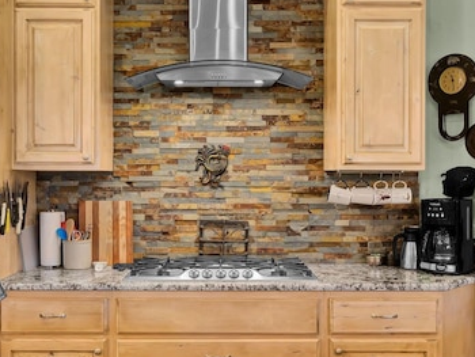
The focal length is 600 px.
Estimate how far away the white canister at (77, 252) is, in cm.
314.5
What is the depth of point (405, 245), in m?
3.160
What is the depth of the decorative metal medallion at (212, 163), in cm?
341.8
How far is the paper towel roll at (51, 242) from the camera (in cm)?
320.5
